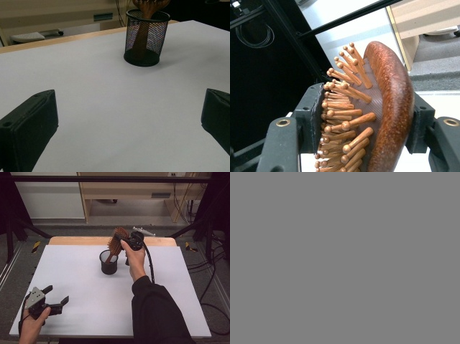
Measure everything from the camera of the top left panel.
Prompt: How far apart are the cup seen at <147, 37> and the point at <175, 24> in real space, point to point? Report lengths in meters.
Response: Straight line: 0.368 m.

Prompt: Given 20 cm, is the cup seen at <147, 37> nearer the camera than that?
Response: no

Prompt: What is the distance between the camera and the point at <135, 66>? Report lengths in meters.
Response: 0.337 m, roughly.

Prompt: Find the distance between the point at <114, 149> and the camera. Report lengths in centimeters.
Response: The camera is 18.2 cm from the point at <114, 149>.

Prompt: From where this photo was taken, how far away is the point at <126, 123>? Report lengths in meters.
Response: The depth is 0.213 m.

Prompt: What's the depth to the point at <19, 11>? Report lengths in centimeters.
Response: Roughly 117.5 cm.

